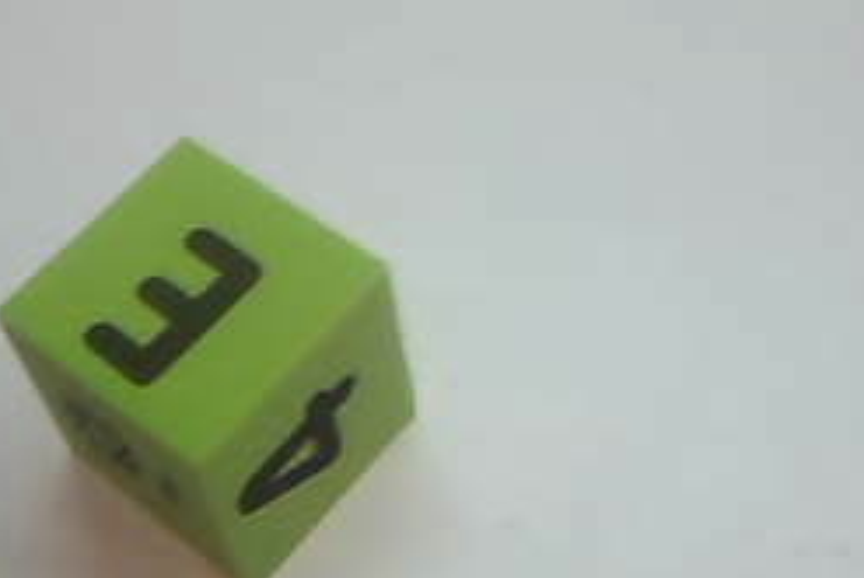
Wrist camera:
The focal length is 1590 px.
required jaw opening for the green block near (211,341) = 7 centimetres
